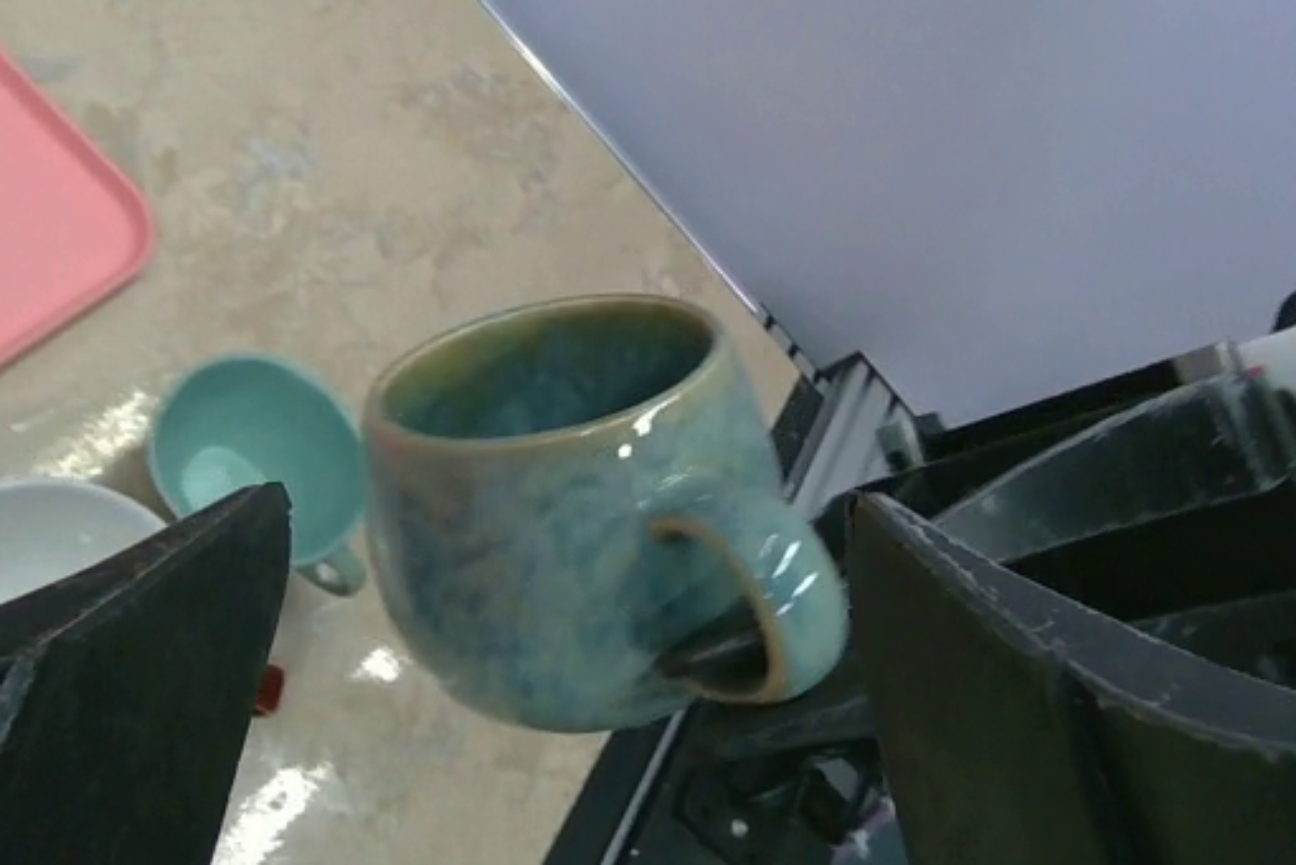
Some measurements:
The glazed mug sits twenty-one centimetres from the camera.
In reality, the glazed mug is ten centimetres wide.
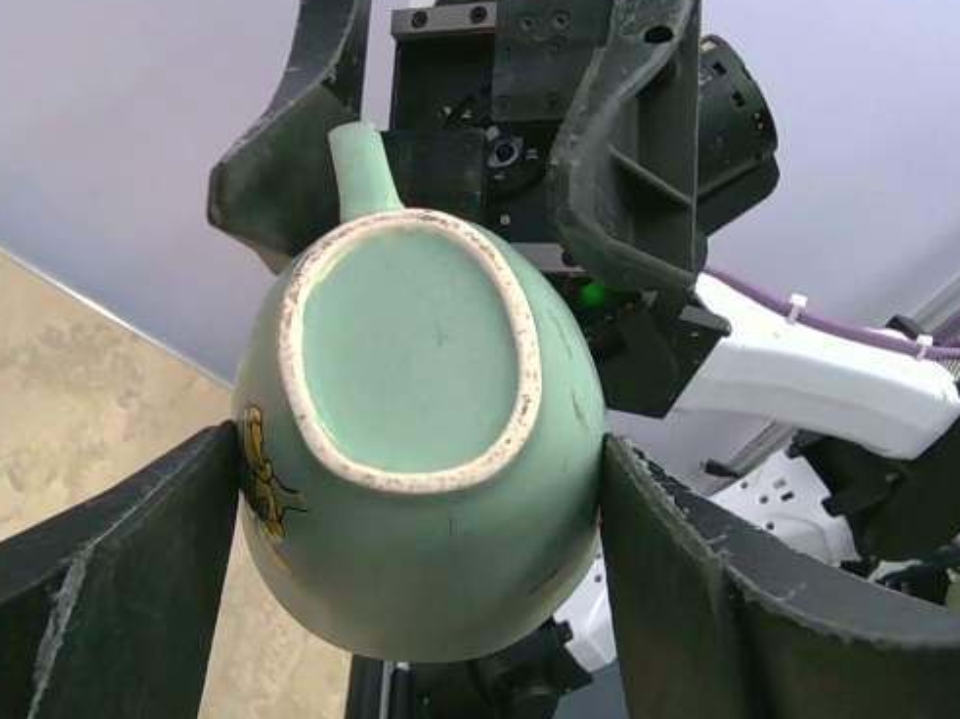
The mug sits twelve centimetres from the camera.
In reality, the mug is six centimetres wide.
